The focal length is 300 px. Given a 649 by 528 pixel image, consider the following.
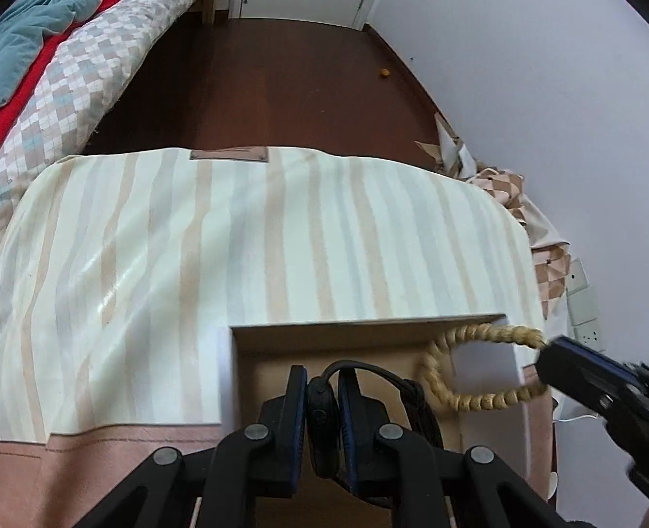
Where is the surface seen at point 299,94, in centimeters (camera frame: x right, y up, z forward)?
(-9.7, 69.5, 107.5)

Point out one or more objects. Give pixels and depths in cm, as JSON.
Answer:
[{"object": "strap", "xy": [416, 404], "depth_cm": 11.3}, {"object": "pink cloth", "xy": [125, 457], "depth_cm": 13.1}, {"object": "black watch", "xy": [321, 414], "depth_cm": 9.5}, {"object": "open cardboard box", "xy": [367, 324], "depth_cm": 17.5}, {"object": "striped cream cover", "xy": [246, 239], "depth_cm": 21.6}]

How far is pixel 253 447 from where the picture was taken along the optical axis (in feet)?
0.222

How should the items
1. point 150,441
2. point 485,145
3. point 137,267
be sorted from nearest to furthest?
point 150,441, point 137,267, point 485,145

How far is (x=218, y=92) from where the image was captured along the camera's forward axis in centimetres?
98.3

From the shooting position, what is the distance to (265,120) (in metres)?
0.956

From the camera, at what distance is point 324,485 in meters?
0.156

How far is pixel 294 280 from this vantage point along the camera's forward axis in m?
0.218

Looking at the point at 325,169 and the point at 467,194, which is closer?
the point at 325,169

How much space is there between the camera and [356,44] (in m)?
1.493

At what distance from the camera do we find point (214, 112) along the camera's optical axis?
924 mm

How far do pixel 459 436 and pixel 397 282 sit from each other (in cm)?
13.9

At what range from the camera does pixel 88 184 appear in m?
0.210

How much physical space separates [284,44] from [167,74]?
658mm

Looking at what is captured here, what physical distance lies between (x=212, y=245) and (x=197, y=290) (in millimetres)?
34

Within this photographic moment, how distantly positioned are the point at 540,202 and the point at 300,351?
89.4cm

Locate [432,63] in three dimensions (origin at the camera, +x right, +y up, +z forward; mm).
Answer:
(507, 973, 1118)

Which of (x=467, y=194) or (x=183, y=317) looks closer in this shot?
(x=183, y=317)
